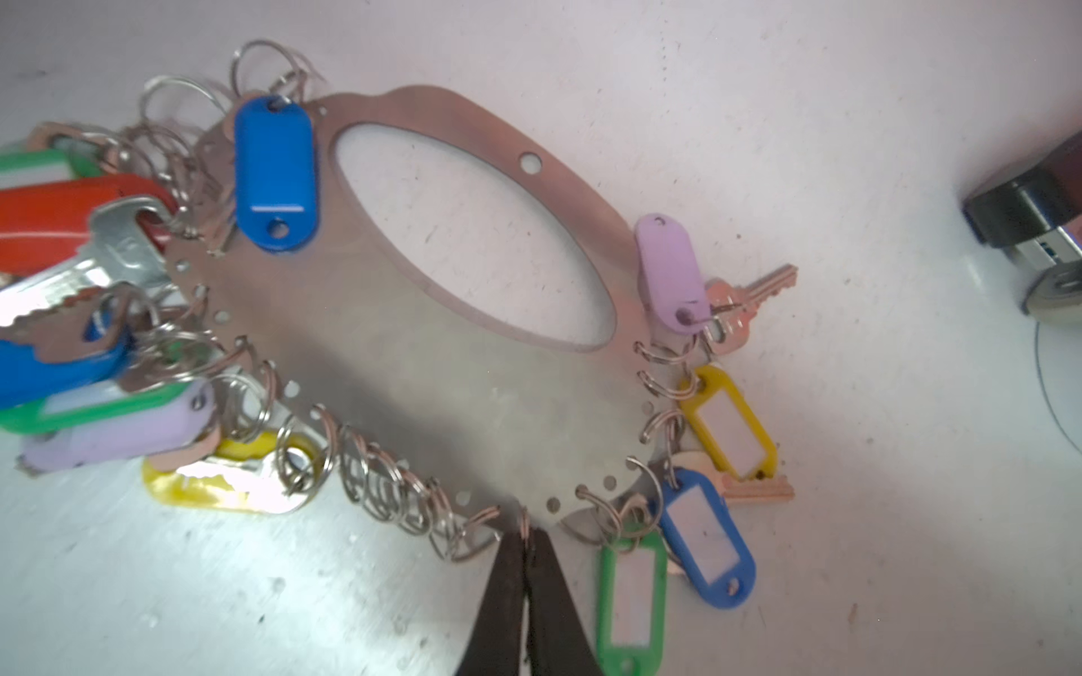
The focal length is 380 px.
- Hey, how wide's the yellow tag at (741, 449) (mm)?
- Approximately 23 millimeters.
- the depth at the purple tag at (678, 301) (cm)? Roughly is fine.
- Approximately 14 centimeters.
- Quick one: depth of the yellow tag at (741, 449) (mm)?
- Depth: 140 millimeters.
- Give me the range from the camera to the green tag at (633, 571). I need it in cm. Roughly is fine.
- 13 centimeters, roughly.
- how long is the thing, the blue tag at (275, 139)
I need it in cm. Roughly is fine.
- It's about 5 centimeters long.
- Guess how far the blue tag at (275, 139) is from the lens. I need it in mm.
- Approximately 120 millimeters.
